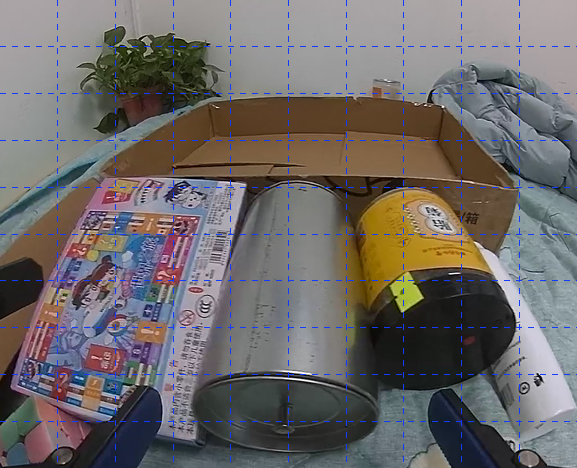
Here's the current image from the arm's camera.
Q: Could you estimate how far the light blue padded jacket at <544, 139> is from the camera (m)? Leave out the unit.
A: 0.409
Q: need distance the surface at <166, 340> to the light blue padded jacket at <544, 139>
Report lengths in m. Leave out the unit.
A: 0.620
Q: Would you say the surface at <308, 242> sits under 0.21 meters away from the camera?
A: Yes
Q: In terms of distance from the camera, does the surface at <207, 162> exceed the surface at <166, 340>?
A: Yes
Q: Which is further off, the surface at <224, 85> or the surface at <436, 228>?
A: surface at <224, 85>
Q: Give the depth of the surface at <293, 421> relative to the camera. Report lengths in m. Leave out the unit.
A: 0.124
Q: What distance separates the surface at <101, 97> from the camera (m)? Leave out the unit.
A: 0.892
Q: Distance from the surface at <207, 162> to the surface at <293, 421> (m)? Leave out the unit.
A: 0.428
